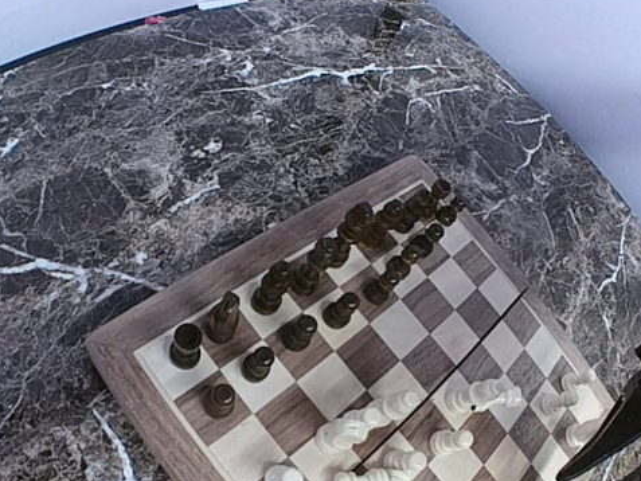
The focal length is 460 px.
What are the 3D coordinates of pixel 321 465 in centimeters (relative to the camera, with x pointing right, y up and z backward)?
(0.0, -11.9, -22.5)

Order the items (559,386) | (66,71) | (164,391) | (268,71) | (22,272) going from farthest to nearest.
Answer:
(268,71)
(66,71)
(559,386)
(22,272)
(164,391)

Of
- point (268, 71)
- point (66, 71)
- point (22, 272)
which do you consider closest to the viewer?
point (22, 272)

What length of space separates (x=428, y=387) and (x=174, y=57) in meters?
0.342

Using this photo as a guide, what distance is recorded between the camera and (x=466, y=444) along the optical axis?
242 mm

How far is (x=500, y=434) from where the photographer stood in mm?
268

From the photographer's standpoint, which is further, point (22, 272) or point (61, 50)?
point (61, 50)

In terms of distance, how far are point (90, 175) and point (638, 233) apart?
2.030 ft

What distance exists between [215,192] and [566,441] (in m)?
0.313

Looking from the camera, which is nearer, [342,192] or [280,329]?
[280,329]

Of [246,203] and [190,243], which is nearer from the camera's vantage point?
[190,243]

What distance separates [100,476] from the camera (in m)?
0.205

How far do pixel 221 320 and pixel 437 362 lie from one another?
143mm

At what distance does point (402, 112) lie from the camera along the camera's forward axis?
443 millimetres

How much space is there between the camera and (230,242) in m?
0.306

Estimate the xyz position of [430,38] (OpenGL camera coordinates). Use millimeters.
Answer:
(141, 264, -551)

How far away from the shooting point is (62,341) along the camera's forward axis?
0.771 feet

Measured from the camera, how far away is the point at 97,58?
0.353m

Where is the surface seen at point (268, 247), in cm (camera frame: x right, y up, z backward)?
(-3.2, -0.4, -28.4)

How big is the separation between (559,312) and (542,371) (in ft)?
0.316

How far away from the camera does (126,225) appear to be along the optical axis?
0.287 metres

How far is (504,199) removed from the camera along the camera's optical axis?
42.8 cm

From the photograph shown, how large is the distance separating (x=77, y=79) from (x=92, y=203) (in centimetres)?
12.9
